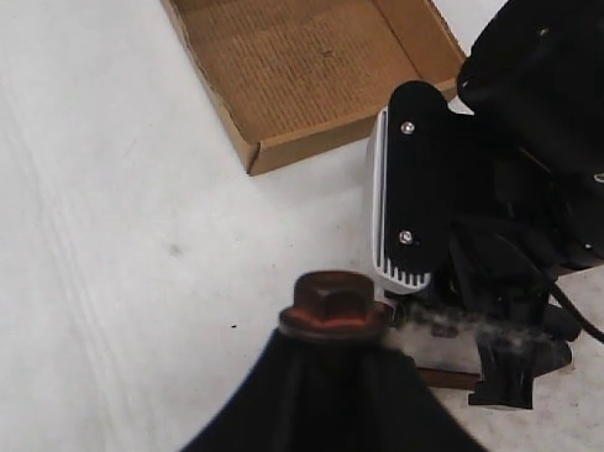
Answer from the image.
**Guess how far the spot at pixel (534, 1) is from the lens. Report lengths in centimetres. Answer in a sentence.**
As far as I can tell, the spot at pixel (534, 1) is 18.7 cm from the camera.

**Is the open brown cardboard box @ (293, 50) more than 60 cm from where the picture was taken?**
no

**Quick one: the spot at pixel (306, 196) nearer the lens than the rust-brown hex-headed bolt @ (331, 303)?**
no

**I need the actual distance from the rust-brown hex-headed bolt @ (331, 303) to the open brown cardboard box @ (293, 50), not the on-screen one. Report lengths in centimetres. Answer in a sentence.**
The distance separating the rust-brown hex-headed bolt @ (331, 303) and the open brown cardboard box @ (293, 50) is roughly 33.5 cm.

**Tell me the distance between the camera and the spot at pixel (106, 31). Report lengths in centimetres. Answer in a sentence.**
The spot at pixel (106, 31) sits 38.7 cm from the camera.

